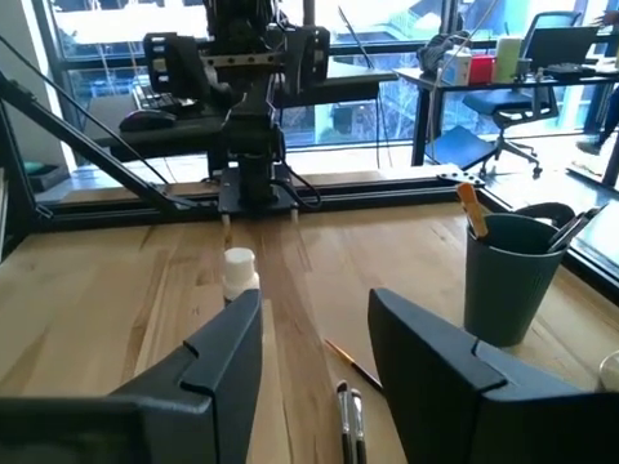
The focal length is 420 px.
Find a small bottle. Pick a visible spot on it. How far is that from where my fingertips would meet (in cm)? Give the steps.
Where the fingertips would meet: pixel (323, 302), depth ~ 10.9 cm
Small bottle: pixel (241, 279), depth ~ 36.3 cm
Ahead = object depth - fingertip depth = 36.3 - 10.9 = 25.4 cm
Right of the fingertips ~ -4.6 cm
Down from the fingertips ~ 2.3 cm
Distance = sqrt(ahead**2 + right**2 + down**2) = sqrt(25.4**2 + (-4.6)**2 + 2.3**2) = 25.9 cm
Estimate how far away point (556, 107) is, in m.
3.00
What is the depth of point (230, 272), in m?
0.36
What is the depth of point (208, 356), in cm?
6.8
